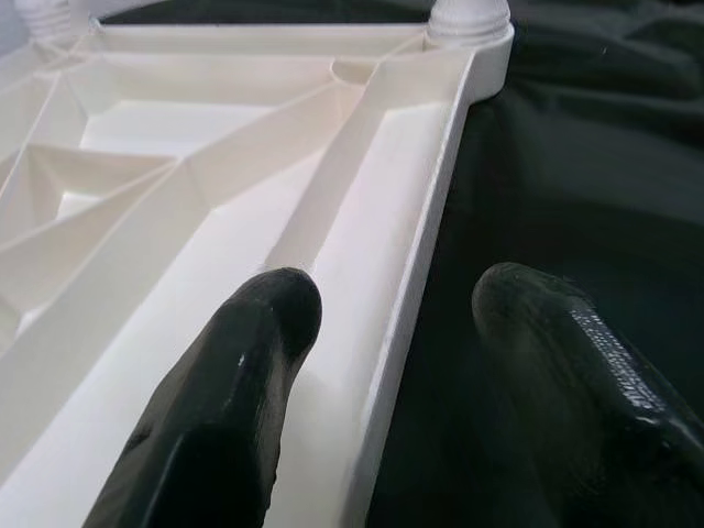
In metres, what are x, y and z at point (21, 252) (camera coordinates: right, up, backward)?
(-0.124, 0.004, -0.163)

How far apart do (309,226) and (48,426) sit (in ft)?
0.36

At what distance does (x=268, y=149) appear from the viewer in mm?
224

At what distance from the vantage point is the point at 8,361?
0.13m

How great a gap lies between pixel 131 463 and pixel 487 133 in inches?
9.85

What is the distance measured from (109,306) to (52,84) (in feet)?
0.67

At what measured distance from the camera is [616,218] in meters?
0.20

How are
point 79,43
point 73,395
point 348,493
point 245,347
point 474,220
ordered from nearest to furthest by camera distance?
1. point 245,347
2. point 348,493
3. point 73,395
4. point 474,220
5. point 79,43

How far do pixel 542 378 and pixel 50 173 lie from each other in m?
0.24

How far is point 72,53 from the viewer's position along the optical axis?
11.91 inches

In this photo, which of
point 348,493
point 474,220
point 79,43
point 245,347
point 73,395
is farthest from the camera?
point 79,43

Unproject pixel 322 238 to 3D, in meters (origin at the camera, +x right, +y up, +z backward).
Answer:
(-0.014, 0.010, -0.187)

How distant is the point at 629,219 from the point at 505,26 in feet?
0.44

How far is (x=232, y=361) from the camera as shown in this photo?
0.205 ft

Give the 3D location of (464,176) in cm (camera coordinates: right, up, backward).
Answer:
(5.6, 4.5, -23.2)

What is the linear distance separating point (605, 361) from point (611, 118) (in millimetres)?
252

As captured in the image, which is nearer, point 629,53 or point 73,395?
point 73,395

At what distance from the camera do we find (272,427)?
6.7cm

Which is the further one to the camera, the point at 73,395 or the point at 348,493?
the point at 73,395

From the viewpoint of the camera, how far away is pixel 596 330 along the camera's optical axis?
6.5cm

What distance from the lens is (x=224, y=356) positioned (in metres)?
0.06

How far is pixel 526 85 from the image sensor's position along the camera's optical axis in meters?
0.30
